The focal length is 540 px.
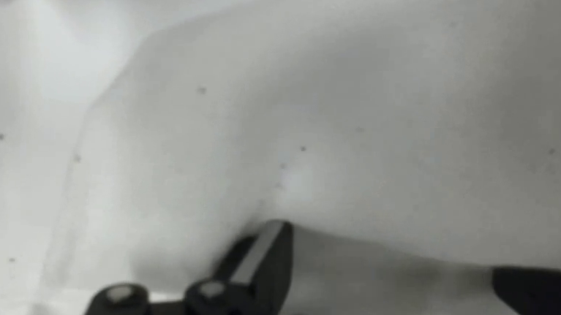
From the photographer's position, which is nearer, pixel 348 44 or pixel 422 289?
pixel 348 44

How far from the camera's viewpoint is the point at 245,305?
0.370 ft

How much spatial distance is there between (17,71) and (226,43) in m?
0.051

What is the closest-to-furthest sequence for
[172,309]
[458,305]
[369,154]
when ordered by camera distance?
1. [172,309]
2. [369,154]
3. [458,305]

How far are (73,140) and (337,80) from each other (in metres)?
0.071

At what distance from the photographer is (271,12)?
127 mm

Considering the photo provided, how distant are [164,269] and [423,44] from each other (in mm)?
89

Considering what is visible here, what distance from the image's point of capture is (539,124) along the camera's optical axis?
13.3 cm

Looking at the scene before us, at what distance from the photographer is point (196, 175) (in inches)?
5.49

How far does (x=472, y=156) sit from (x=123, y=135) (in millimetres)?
89

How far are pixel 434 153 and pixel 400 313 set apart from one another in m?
0.053

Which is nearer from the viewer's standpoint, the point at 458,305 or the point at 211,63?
the point at 211,63

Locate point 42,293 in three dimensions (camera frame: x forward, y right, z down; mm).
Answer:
(164, -73, 42)

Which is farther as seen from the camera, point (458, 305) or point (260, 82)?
point (458, 305)

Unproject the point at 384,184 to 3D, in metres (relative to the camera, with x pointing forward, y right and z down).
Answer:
(0.140, 0.027, 0.007)

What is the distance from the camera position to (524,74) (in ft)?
0.423

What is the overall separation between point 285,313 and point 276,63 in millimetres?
76

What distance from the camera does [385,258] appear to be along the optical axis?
0.150m

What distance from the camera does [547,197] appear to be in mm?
140

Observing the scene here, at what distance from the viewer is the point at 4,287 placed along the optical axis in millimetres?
163

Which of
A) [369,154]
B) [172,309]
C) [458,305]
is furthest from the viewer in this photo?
[458,305]

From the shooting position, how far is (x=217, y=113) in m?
0.135

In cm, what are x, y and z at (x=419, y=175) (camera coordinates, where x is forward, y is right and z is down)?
(13.9, 3.6, 0.5)
